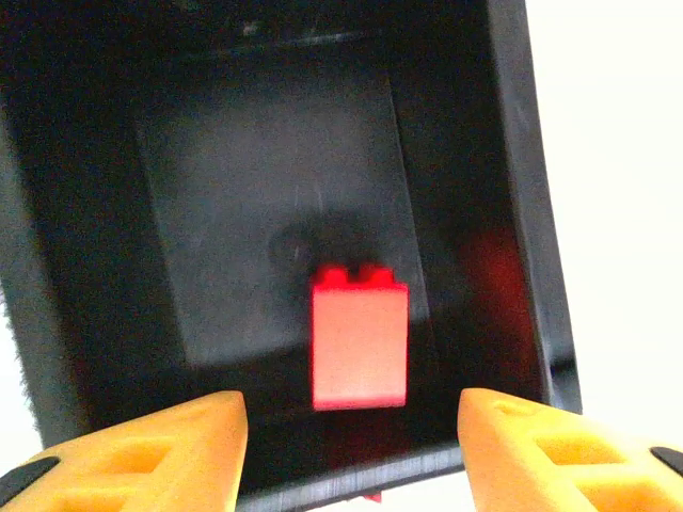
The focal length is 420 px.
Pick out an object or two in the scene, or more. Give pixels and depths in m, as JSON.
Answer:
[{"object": "red brick", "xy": [360, 347], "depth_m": 0.133}, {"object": "black bin", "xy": [523, 160], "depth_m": 0.094}]

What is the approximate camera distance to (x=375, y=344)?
0.134 meters

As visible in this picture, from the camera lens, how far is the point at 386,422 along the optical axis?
14.8 centimetres

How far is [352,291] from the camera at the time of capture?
0.431 ft

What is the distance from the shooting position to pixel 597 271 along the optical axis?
0.593 feet

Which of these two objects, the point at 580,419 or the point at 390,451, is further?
the point at 390,451

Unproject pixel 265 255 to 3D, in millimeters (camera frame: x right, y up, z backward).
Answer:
(-30, 0, -158)

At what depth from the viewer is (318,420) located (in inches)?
6.12

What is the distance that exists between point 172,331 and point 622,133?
199mm

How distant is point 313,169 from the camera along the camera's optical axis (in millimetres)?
158

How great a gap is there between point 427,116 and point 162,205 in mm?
97

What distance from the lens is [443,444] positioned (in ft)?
0.432

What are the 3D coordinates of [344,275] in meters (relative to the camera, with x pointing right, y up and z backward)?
(0.000, -0.007, -0.143)

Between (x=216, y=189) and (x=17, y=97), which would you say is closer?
(x=17, y=97)

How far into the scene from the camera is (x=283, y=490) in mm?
124

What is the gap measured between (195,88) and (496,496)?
0.498 ft

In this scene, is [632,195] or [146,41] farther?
[632,195]

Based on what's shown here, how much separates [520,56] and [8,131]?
0.360 feet
